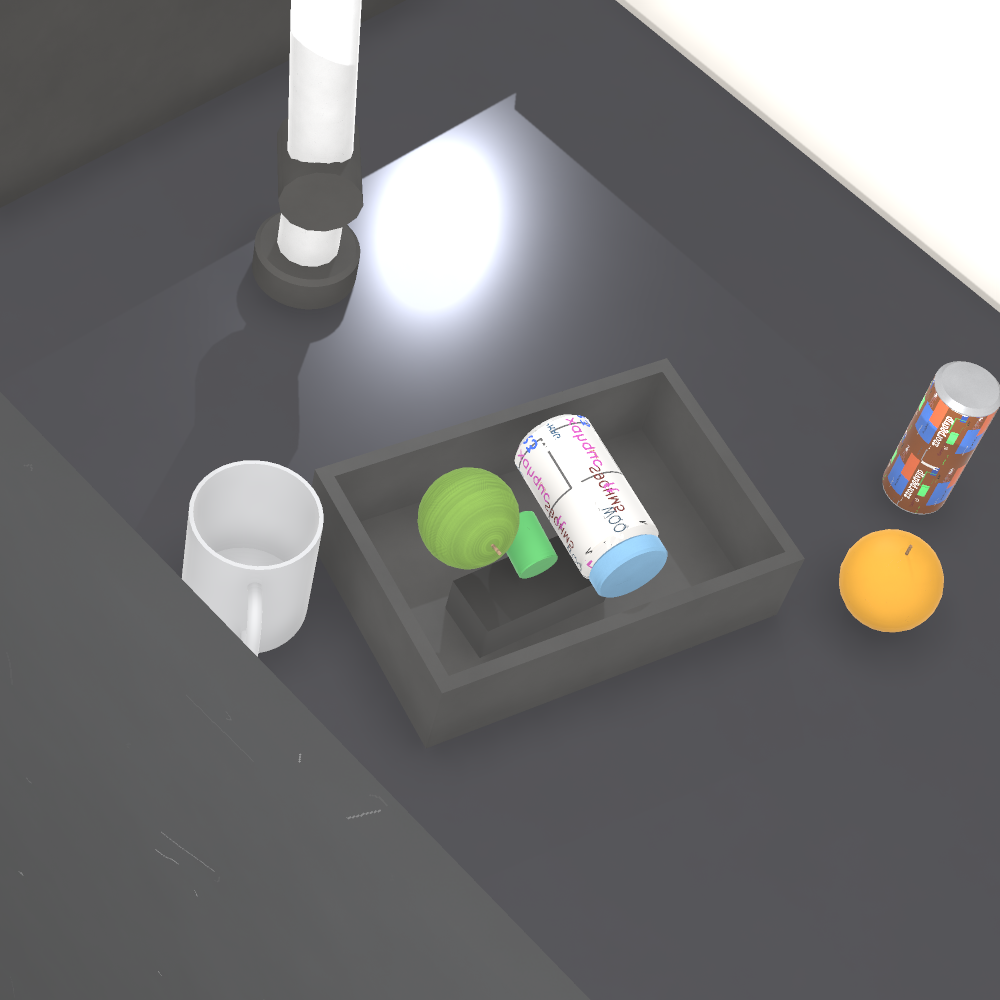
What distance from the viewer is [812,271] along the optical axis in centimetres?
187.1

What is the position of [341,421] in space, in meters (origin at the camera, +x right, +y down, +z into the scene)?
(-0.122, -0.060, 1.687)

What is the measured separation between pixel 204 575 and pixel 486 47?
685mm

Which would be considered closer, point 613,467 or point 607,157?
point 613,467

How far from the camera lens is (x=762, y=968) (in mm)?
1475

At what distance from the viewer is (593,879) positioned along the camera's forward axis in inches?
58.76

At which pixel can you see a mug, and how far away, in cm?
[254, 533], 158.3 cm

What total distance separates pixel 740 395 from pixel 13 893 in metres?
0.786

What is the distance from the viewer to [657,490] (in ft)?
5.568

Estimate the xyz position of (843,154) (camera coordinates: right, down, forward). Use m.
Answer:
(0.306, -0.308, 1.950)

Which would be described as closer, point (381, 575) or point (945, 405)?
point (381, 575)

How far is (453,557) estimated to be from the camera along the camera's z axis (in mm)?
1523

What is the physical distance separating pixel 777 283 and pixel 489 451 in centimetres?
35.5

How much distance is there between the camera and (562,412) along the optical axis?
1648mm

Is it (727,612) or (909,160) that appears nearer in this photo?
(727,612)

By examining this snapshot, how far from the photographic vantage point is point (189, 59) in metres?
1.803

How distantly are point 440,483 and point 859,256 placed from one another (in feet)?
1.788

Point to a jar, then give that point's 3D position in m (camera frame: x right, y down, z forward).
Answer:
(590, 505), at (0.064, 0.004, 1.556)

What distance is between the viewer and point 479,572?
157.9 centimetres
